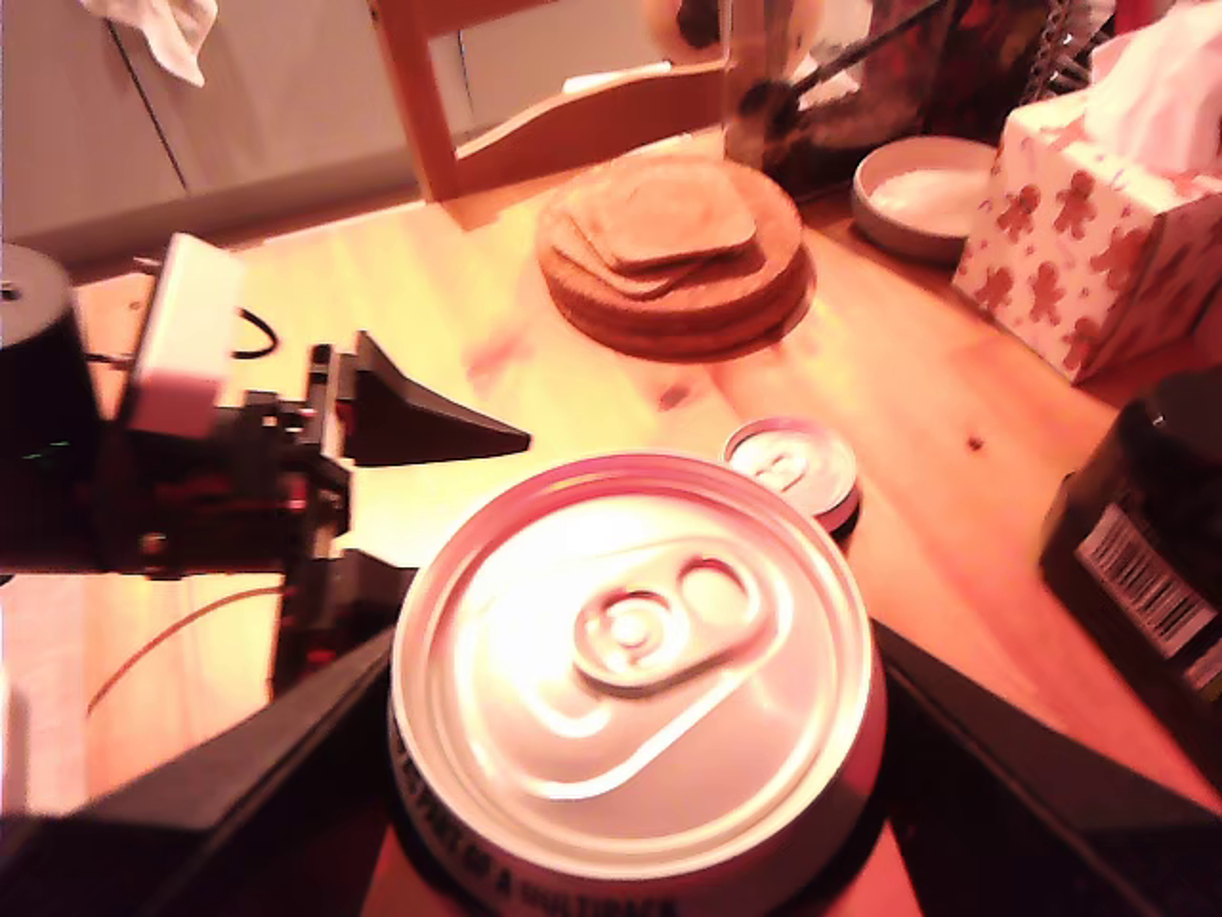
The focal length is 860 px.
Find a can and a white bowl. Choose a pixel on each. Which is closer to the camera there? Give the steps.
Can: pixel (638, 705), depth ≈ 9.3 cm
White bowl: pixel (923, 186), depth ≈ 65.4 cm
Compare the depths: 9.3 < 65.4
Closer to the camera: can
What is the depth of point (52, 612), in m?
0.451
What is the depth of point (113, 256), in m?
1.750
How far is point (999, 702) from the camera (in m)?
0.102
